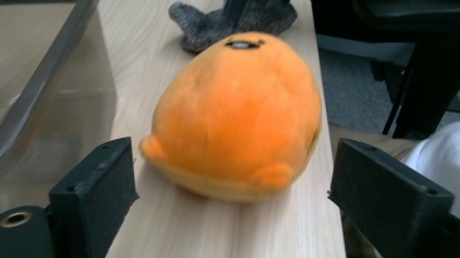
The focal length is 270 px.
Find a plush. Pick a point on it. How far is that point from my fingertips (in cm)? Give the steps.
Where the fingertips would meet: at (233, 140), depth ≈ 11.2 cm
Plush: at (238, 113), depth ≈ 17.1 cm
Ahead = object depth - fingertip depth = 17.1 - 11.2 = 5.9 cm
Right of the fingertips ≈ 0.9 cm
Down from the fingertips ≈ -1.6 cm
Total distance = sqrt(ahead^2 + right^2 + down^2) = sqrt(5.9^2 + 0.9^2 + (-1.6)^2) = 6.2 cm
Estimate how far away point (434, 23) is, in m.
0.339
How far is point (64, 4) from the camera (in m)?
0.258
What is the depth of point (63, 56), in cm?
15.2
